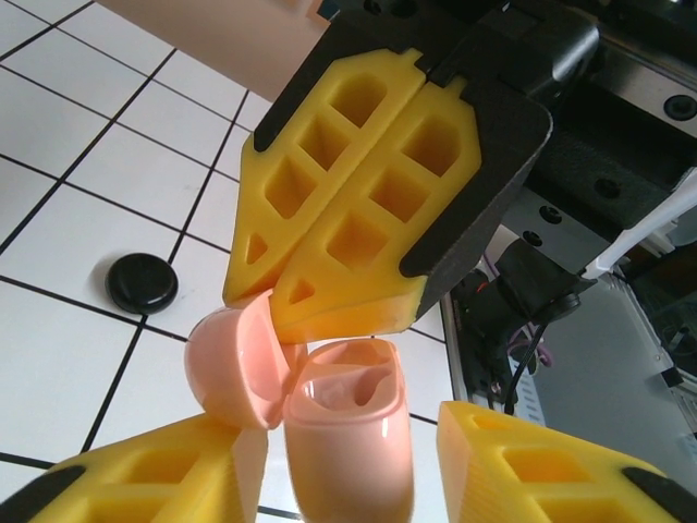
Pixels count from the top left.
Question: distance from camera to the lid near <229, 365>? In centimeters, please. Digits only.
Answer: 6.9

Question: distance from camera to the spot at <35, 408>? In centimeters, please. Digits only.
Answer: 24.4

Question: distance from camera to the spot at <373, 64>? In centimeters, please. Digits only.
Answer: 9.0

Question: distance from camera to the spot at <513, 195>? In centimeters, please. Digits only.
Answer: 8.9

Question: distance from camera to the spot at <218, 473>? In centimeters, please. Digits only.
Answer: 6.3

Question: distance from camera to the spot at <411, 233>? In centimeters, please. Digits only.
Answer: 8.4

